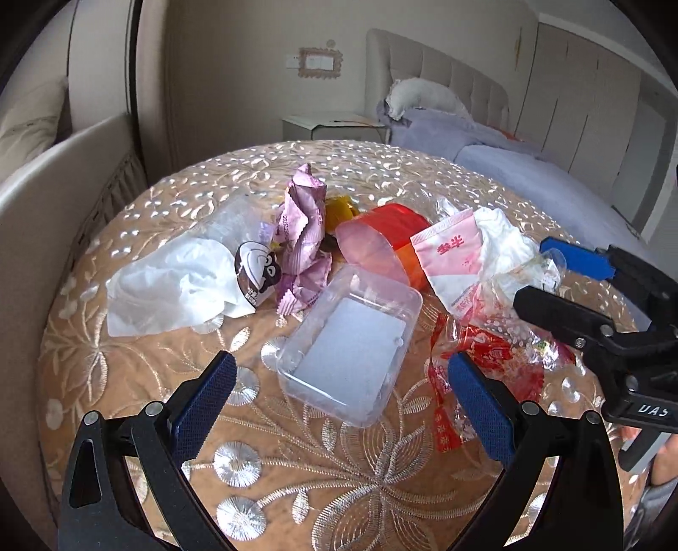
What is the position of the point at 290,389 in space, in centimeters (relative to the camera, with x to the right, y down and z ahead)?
(-2.8, 5.9, 13.5)

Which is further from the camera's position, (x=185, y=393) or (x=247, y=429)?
(x=247, y=429)

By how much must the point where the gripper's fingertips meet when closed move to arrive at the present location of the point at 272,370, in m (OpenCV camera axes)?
(-0.039, 0.015, 0.011)

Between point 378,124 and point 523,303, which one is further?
point 378,124

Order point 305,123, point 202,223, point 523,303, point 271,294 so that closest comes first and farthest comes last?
point 523,303 → point 202,223 → point 271,294 → point 305,123

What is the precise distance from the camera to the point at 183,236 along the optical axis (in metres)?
0.134

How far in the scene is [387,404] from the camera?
13.4 centimetres

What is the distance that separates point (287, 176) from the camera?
0.329 metres

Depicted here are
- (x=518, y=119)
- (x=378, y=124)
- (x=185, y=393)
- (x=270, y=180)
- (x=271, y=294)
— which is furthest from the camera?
(x=518, y=119)

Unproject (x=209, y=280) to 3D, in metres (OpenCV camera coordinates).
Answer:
(-0.077, -0.002, 0.140)

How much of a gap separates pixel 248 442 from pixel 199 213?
232 mm

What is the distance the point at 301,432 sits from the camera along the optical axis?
11.8cm

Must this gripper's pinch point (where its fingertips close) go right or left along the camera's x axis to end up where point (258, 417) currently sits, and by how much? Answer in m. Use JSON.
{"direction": "left", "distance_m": 0.044}

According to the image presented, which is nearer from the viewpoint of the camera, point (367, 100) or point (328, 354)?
point (328, 354)

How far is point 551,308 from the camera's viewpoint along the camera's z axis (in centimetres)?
9.0

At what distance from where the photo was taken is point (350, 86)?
1266mm

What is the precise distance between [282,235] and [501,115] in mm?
2992

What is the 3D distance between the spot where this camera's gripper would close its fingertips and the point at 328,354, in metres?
0.025

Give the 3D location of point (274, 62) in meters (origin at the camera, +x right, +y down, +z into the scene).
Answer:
(-0.350, -1.150, 0.966)

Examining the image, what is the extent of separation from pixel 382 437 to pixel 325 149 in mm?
460

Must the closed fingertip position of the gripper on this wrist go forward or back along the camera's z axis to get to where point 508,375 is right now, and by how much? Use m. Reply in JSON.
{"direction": "back", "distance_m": 0.021}

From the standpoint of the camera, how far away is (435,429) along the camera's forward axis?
124mm

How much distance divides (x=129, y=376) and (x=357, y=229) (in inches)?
7.33

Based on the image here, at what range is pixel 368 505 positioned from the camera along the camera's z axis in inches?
3.65

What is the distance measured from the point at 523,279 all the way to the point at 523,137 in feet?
12.303

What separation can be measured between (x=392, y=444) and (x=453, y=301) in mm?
106

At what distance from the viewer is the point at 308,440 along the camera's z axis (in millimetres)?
115
